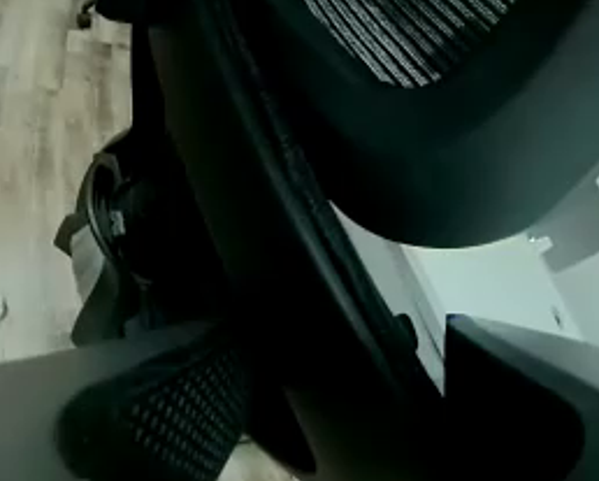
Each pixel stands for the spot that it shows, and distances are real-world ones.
The point at (75,63) from the point at (54,17), distance?
Answer:
Around 10.2 inches.
The point at (467,305) from the point at (105,94), distance?
Answer:
Around 51.2 inches.
The point at (45,194) from the point at (579,268), distance?
Answer:
Around 66.2 inches.
I'm trying to figure out if the point at (105,94) or the point at (45,194) is closer to the camera. Which?
Answer:
The point at (45,194).
For my depth test, please say which of the point at (467,305) and the point at (579,268) is the farther object.
Answer:
The point at (579,268).
So how far away from us is the point at (54,17) in this picture?
Answer:
Around 42.5 inches.
Distance of the point at (75,63) from the lens?
Answer:
Around 42.9 inches.
